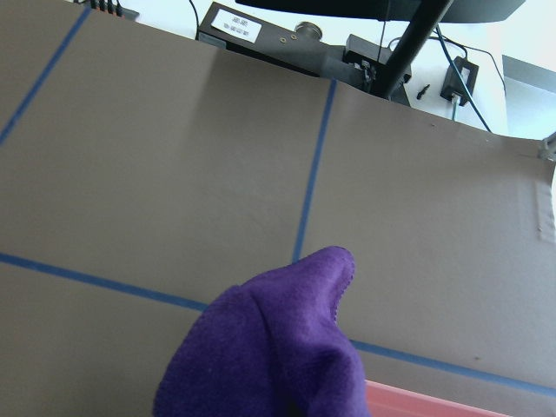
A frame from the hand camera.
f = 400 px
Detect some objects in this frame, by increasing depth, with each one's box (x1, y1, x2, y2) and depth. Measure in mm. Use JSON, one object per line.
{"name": "black metal bar", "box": [371, 0, 453, 98], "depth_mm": 592}
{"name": "black power adapter", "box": [440, 56, 479, 106], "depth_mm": 838}

